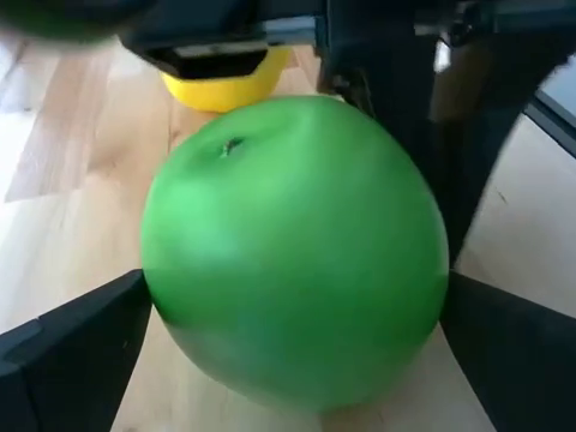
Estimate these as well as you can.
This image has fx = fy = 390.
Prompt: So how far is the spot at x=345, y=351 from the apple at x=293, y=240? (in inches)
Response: Roughly 1.0 in

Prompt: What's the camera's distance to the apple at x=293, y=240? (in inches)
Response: Roughly 3.0 in

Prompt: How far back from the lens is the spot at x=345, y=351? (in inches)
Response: Roughly 3.2 in

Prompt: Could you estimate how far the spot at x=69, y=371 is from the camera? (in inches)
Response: Roughly 2.6 in

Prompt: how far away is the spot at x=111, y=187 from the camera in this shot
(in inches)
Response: Roughly 7.8 in

